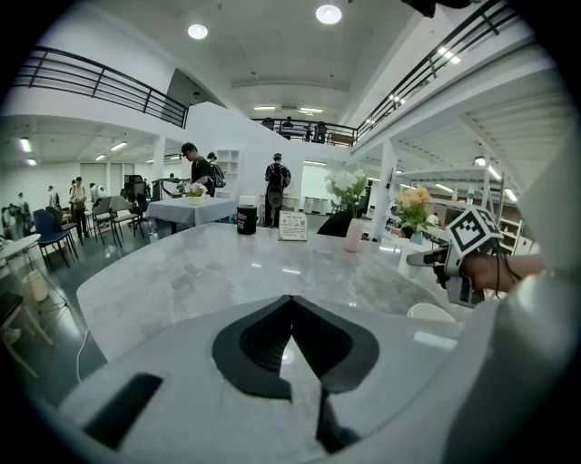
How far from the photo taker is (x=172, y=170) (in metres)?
3.48

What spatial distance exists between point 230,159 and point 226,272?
3828 mm

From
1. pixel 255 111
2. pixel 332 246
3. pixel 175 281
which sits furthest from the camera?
pixel 255 111

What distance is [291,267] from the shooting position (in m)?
0.36

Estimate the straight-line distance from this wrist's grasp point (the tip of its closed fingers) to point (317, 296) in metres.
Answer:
0.18

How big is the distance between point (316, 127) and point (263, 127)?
2282 millimetres

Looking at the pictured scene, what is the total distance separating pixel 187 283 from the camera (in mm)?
237

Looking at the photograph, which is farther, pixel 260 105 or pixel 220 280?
pixel 260 105

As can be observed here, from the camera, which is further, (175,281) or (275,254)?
(275,254)

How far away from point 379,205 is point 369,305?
9.850 feet

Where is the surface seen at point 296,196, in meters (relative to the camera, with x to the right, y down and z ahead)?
(0.150, -0.863, 3.632)

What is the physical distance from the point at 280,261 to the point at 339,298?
0.19 metres

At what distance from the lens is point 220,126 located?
308.3 cm

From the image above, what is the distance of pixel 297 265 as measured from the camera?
1.221 feet

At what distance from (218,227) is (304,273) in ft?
1.59

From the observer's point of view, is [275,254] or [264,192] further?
[264,192]

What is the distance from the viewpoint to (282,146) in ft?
11.09

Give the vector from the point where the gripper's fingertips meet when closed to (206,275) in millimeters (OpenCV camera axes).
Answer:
(-199, 56, 164)

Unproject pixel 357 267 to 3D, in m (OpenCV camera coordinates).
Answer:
(0.204, 0.123, 0.390)

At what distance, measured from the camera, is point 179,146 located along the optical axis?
323.2 centimetres

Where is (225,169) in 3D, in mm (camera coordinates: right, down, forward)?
(-1748, -1591, 3318)

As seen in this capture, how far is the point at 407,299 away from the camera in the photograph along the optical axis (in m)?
0.25

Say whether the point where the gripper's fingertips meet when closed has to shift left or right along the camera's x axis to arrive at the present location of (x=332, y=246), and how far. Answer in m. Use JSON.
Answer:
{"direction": "right", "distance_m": 0.160}

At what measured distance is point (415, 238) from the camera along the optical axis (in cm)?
43.8

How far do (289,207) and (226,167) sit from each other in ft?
6.65

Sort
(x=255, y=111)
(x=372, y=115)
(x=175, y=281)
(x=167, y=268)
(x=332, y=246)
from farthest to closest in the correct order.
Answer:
(x=255, y=111), (x=372, y=115), (x=332, y=246), (x=167, y=268), (x=175, y=281)

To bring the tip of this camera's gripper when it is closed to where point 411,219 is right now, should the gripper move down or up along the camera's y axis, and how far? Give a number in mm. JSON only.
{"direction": "up", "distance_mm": 85}
